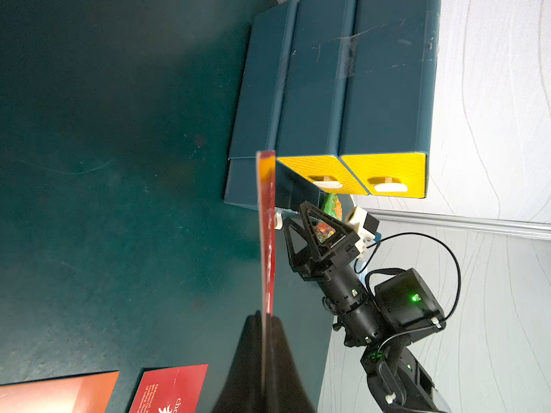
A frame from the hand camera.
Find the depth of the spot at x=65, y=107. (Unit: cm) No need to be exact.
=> 16 centimetres
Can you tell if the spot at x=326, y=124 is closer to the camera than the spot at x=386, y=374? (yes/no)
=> Yes
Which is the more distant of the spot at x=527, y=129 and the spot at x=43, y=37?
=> The spot at x=527, y=129
